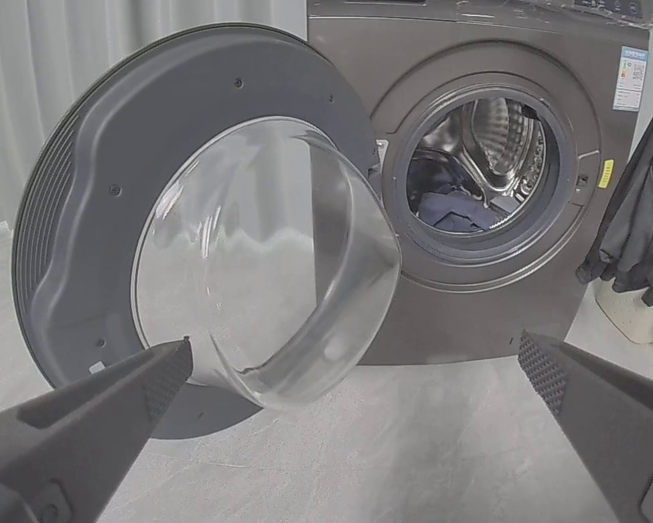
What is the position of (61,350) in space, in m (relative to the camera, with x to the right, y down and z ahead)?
(-0.198, 0.077, 0.233)

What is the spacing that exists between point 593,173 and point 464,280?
31.6cm

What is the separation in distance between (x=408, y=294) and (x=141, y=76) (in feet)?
1.91

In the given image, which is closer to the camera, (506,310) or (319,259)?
(319,259)

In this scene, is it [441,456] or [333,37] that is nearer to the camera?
[333,37]

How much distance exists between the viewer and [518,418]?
2.210 ft

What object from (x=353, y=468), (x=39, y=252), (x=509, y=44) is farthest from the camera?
(x=353, y=468)

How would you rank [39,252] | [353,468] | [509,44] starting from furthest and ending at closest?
[353,468] > [509,44] > [39,252]

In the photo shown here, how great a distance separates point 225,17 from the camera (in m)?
0.81

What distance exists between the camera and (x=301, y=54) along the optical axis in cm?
29.1

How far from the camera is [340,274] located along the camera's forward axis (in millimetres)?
480

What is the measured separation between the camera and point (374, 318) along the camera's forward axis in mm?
427

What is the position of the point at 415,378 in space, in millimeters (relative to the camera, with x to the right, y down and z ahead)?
(197, 272, 789)

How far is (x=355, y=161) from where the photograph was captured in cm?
43.5

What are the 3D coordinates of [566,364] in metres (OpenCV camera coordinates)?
(0.061, 0.030, 0.080)

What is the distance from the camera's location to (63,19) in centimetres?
76.1

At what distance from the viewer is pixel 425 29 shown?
39.8 cm

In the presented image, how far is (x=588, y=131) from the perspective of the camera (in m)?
0.47

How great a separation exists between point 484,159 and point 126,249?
821mm

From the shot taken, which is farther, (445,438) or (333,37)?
(445,438)

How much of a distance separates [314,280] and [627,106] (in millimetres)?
606

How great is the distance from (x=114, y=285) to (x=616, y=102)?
0.73m

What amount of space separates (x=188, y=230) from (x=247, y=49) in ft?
0.50
